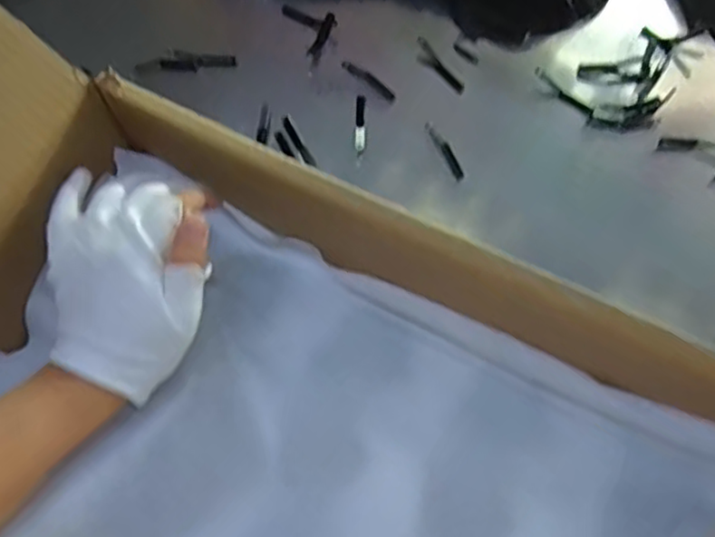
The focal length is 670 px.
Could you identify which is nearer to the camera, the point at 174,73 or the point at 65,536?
the point at 65,536

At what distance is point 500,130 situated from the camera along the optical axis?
498 millimetres

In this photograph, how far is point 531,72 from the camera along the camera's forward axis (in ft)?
1.690

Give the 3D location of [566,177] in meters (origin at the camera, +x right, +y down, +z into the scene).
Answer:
(0.152, -0.066, 0.490)

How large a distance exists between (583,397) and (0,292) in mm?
378

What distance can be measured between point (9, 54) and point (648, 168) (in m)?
0.437

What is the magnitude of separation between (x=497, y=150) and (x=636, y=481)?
0.242 m

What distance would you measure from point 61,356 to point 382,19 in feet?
1.122

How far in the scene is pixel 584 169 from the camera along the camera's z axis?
0.490 metres

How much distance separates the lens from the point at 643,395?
41.8 cm

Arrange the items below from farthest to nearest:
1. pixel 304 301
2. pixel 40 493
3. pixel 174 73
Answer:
pixel 174 73 > pixel 304 301 > pixel 40 493

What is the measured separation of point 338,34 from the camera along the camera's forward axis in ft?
1.743

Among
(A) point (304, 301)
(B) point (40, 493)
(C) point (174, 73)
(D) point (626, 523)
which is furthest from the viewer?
(C) point (174, 73)

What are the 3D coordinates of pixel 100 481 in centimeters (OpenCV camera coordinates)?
(-14.5, 12.0, 38.0)

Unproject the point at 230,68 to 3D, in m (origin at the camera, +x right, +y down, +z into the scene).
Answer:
(-0.098, -0.154, 0.521)

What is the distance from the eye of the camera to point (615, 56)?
0.521 m

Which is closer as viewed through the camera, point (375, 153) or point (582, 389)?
point (582, 389)

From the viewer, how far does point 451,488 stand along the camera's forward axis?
42.1cm

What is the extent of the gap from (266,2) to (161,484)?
0.373 m

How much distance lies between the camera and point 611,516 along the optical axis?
15.97 inches

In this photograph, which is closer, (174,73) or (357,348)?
(357,348)

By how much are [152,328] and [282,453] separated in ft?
0.375

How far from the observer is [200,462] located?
0.407 m
